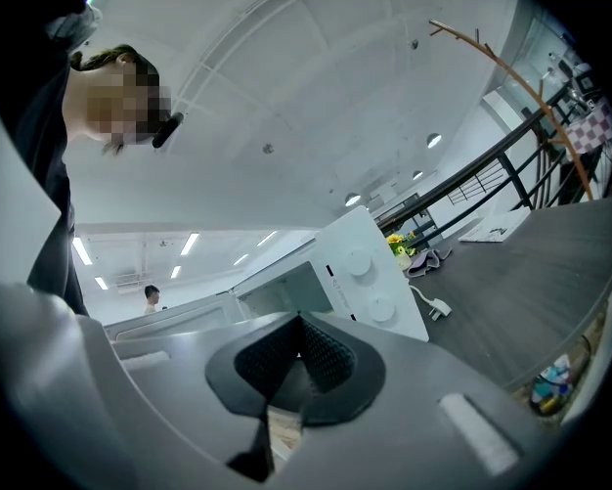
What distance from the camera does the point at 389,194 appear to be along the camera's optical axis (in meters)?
5.628

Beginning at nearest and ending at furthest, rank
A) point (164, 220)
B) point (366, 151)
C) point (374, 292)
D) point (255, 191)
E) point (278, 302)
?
point (374, 292), point (278, 302), point (164, 220), point (255, 191), point (366, 151)

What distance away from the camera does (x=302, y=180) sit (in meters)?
3.869

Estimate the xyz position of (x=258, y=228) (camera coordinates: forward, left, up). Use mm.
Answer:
(2829, 937, 327)

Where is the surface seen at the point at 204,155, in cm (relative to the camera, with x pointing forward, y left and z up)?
(211.3, 183.7, 161.4)

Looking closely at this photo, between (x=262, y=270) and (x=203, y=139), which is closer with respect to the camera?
(x=262, y=270)

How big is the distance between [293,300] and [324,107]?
11.108 feet

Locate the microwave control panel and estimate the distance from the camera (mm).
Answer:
(370, 283), 210 mm

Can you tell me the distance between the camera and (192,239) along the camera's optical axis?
3.273 meters

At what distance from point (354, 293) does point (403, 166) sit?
22.032 feet

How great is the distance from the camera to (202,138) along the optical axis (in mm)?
1825

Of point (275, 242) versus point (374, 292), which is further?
point (275, 242)

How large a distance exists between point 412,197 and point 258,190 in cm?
637.7

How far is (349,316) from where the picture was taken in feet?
0.855

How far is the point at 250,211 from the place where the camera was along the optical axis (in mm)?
2669

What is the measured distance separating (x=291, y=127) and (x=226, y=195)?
182.9 cm

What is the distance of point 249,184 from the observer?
9.383 ft

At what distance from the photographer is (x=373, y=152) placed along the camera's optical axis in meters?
3.825
